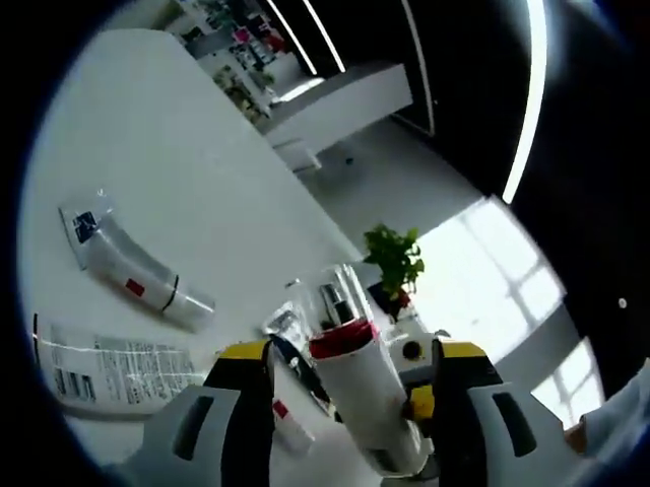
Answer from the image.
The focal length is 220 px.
Quick one: point (457, 285) or point (204, 284), which is farther out from the camera?
(A) point (457, 285) (B) point (204, 284)
Answer: (A)
distance point (476, 333) and point (419, 160)
(A) 4.96 m (B) 2.29 m
Answer: (B)
Is point (476, 333) at a shallower depth than point (412, 171)?
(A) Yes (B) No
Answer: (A)
Point (204, 284) from point (412, 171), distance?
(A) 2.87 m (B) 1.32 m
Answer: (A)
